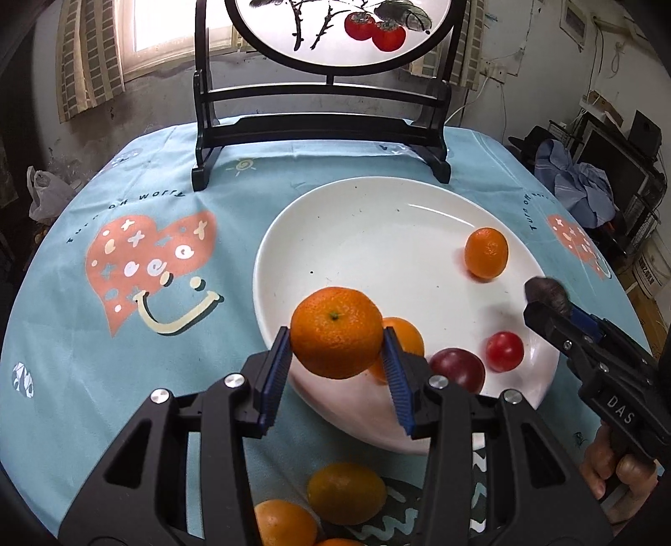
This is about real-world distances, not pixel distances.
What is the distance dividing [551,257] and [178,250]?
423 millimetres

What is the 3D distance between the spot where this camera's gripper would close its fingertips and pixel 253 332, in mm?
69

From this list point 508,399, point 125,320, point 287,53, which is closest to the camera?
point 508,399

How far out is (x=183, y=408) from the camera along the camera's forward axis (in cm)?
6.5

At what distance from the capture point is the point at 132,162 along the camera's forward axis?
316 mm

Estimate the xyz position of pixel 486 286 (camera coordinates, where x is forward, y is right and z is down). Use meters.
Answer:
(0.210, 0.141, 0.019)

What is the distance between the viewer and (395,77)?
0.764 meters

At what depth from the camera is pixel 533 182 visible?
381mm

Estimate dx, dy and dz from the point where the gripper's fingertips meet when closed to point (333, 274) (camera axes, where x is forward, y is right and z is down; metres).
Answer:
(0.074, -0.001, -0.028)

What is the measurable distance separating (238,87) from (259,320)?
0.986 ft

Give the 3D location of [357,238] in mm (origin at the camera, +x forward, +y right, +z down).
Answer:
(234, 20, -25)

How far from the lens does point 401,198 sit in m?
0.265

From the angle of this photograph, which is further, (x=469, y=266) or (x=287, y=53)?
(x=287, y=53)

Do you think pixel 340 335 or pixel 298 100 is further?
pixel 298 100

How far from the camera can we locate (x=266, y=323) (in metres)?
0.139

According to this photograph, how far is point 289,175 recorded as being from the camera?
29.7 centimetres

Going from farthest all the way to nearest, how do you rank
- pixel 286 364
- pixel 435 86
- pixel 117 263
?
1. pixel 435 86
2. pixel 117 263
3. pixel 286 364

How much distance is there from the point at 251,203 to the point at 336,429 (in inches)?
8.65

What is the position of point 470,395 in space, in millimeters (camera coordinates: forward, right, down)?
(72, 47, 45)

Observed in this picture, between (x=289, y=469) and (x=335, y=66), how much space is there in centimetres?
40.5

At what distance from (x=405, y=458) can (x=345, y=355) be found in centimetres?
9.1

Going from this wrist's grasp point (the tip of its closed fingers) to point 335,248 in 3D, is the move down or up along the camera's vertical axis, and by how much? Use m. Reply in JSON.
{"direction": "up", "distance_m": 0.050}

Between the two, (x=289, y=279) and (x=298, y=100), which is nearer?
(x=289, y=279)

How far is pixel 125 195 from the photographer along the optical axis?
0.831 feet

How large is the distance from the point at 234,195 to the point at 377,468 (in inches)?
10.98

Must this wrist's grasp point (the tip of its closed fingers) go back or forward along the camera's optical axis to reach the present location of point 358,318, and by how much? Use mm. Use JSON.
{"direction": "back", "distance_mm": 24}

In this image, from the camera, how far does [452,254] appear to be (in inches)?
9.20
